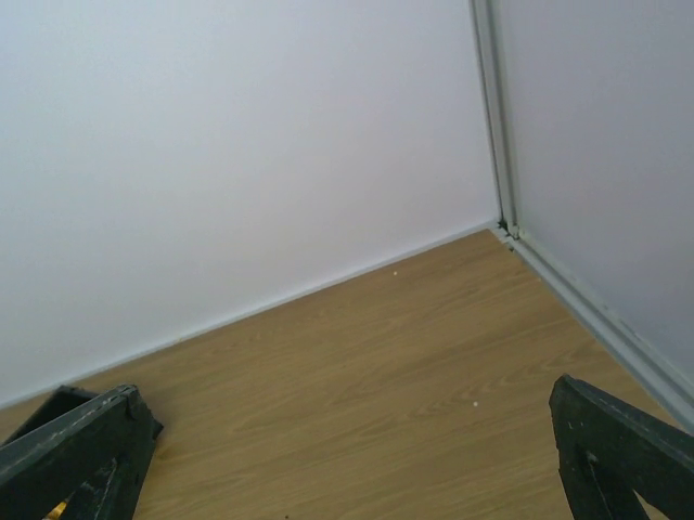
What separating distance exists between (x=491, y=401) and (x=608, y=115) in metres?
0.315

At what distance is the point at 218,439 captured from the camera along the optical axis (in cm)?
54.2

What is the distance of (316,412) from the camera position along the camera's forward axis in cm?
53.0

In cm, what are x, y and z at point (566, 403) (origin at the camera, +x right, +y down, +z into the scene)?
(4.5, 2.9, 8.7)

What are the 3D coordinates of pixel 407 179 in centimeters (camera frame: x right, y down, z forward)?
(9.3, -13.1, 67.6)

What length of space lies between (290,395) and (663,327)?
43.8 cm

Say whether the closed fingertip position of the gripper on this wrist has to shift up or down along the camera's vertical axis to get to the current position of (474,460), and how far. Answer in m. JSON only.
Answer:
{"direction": "down", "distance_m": 0.167}

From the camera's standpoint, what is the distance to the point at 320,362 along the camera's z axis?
596mm

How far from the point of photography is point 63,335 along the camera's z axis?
714 millimetres

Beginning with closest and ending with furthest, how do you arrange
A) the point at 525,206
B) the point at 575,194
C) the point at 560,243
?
the point at 575,194
the point at 560,243
the point at 525,206

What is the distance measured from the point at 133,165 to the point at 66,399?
34.3 cm

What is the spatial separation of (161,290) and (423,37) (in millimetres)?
558

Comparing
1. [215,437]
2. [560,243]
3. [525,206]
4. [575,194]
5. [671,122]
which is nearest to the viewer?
[671,122]

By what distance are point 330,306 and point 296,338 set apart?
76mm

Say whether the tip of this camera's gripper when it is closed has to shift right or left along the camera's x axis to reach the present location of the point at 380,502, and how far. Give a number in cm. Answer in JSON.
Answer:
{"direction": "right", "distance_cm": 3.1}

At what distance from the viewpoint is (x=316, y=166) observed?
2.095ft

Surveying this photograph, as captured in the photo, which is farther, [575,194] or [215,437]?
[215,437]

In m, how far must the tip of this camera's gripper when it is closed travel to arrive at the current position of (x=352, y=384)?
0.467

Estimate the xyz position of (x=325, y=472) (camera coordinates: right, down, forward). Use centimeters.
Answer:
(-2.5, 23.1, 46.2)

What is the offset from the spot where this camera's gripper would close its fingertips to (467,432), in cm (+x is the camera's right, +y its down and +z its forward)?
(12.6, 14.8, 35.2)

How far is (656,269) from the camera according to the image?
411 millimetres

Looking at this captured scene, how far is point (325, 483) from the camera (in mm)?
452

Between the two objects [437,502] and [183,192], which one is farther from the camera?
[183,192]

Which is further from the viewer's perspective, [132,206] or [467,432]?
[132,206]

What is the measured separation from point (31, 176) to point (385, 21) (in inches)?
20.42

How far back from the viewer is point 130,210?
2.041 feet

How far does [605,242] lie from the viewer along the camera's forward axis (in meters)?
0.481
